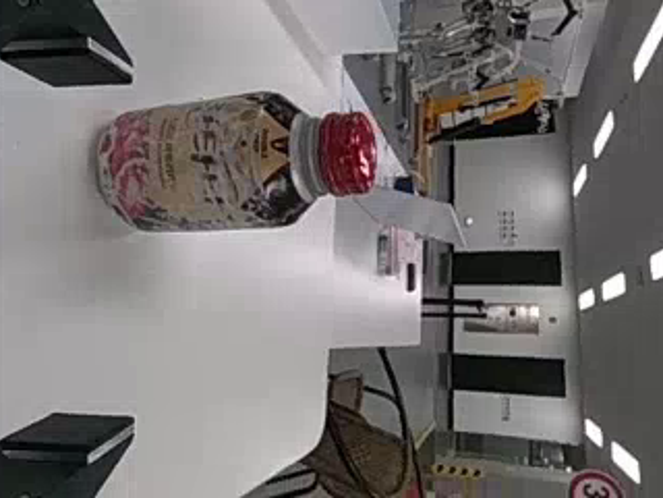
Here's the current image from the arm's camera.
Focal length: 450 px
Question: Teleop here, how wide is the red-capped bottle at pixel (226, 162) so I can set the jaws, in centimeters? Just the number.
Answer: 5.8

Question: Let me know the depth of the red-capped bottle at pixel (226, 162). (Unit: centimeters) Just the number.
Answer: 19.5

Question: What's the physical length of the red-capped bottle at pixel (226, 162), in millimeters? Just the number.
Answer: 132

